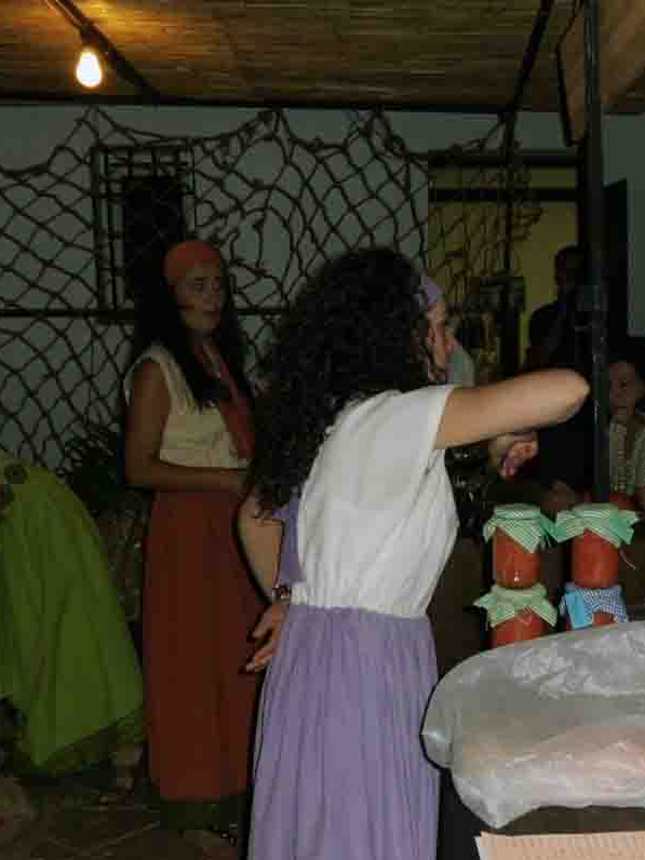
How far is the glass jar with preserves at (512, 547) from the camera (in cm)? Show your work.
Edge pixels: (516, 503), (516, 590)
Physical size ~ 14.1 cm
Size in pixels = 590 - 503 = 87 px
Focal length ~ 1220 px
Distance from the camera = focal length * physical size / size in pixels = 1220 * 14.1 / 87 = 197.7 cm
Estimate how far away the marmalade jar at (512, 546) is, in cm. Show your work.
Edge pixels: (516, 504), (516, 590)
Physical size ~ 14.1 cm
Size in pixels = 590 - 504 = 86 px
Distance from the camera = focal length * physical size / size in pixels = 1220 * 14.1 / 86 = 200.0 cm
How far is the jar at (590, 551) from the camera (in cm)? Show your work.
Edge pixels: (597, 502), (597, 589)
Physical size ~ 14.9 cm
Size in pixels = 589 - 502 = 87 px
Distance from the camera = focal length * physical size / size in pixels = 1220 * 14.9 / 87 = 208.9 cm
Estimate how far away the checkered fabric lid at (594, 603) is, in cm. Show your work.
Edge pixels: (561, 607), (626, 607)
Physical size ~ 10.7 cm
Size in pixels = 626 - 561 = 65 px
Distance from the camera = focal length * physical size / size in pixels = 1220 * 10.7 / 65 = 200.8 cm
